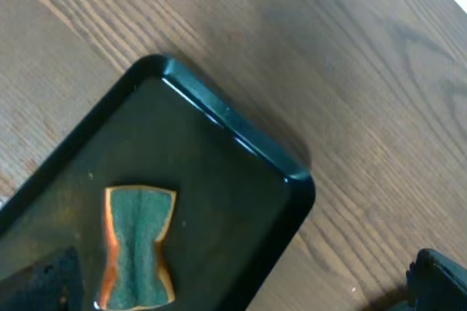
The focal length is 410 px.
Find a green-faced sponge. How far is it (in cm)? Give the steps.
Position in the image: (136, 287)
Endpoints: (135, 309), (137, 186)
Size in pixels = sqrt((137 - 135)**2 + (309 - 186)**2) = 123 px
Physical size ~ 9.1 cm
Depth = focal length * physical size / size in pixels = 410 * 9.1 / 123 = 30.3 cm
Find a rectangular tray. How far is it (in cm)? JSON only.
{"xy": [161, 136], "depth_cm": 35.4}
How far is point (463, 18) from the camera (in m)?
0.49
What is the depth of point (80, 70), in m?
0.35
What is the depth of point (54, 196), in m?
0.32
